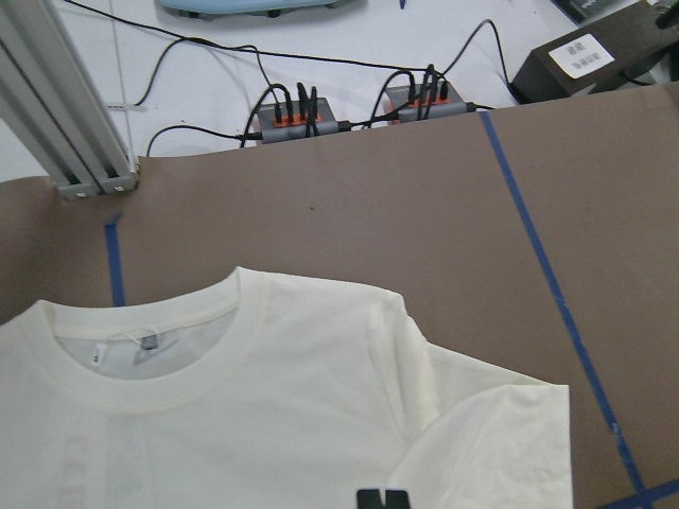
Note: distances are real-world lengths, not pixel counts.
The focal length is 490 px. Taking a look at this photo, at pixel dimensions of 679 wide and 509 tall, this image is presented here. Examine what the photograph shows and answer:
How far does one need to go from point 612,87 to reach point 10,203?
28.66 inches

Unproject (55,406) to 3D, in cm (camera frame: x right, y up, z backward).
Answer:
(-22.6, -12.2, -38.8)

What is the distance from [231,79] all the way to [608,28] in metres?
0.514

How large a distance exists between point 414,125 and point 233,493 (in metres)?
0.392

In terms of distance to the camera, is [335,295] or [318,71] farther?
[318,71]

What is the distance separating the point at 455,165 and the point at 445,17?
345 millimetres

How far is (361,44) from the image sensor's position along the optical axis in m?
0.700

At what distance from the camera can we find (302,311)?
1.444 ft

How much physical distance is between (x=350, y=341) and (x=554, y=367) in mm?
189

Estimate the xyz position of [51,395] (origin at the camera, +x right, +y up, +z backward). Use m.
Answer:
(-0.231, -0.114, -0.391)

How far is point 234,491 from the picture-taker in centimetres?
38.0

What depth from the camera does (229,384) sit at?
1.348ft

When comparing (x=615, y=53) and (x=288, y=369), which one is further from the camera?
(x=615, y=53)

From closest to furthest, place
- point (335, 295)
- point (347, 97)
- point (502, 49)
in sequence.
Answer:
point (335, 295)
point (347, 97)
point (502, 49)

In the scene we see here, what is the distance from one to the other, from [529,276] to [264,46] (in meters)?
0.467

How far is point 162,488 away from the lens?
0.375 meters

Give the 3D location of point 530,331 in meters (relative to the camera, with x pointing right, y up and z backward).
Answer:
(0.178, -0.074, -0.460)

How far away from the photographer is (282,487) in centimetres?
38.5

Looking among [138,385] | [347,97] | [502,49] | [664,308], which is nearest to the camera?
[138,385]

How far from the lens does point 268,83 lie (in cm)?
65.5

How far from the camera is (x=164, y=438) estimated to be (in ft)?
1.277

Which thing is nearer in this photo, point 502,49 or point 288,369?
point 288,369

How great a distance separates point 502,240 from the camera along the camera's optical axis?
49.1 cm
